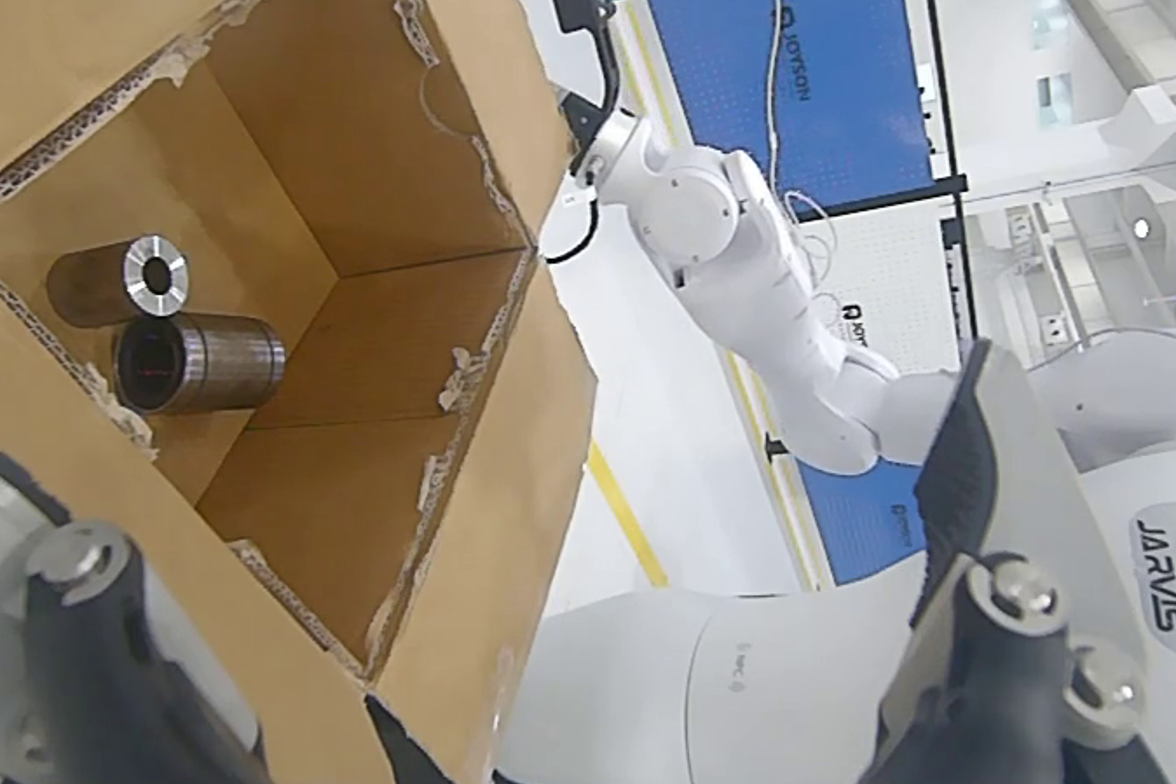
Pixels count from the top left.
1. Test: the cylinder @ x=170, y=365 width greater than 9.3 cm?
No
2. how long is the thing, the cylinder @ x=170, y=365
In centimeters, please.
About 8.3 cm
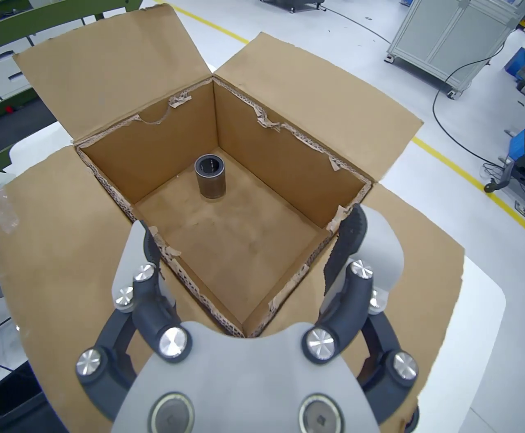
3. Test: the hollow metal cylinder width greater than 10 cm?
No
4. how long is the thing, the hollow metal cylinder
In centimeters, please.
About 8.1 cm
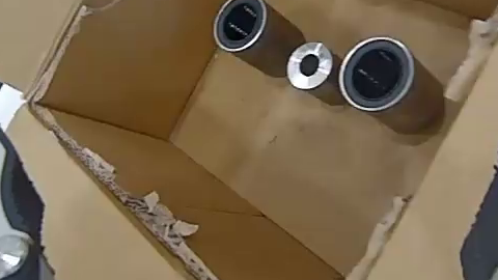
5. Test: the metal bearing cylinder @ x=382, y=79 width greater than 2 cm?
Yes
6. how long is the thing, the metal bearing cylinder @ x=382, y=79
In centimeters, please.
About 8.2 cm
